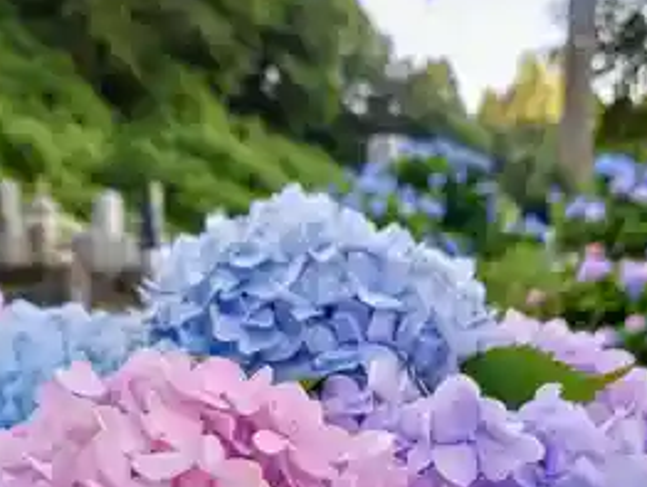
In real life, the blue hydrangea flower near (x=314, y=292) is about 0.139 m long.
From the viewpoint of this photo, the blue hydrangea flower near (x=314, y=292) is 0.897 m away.
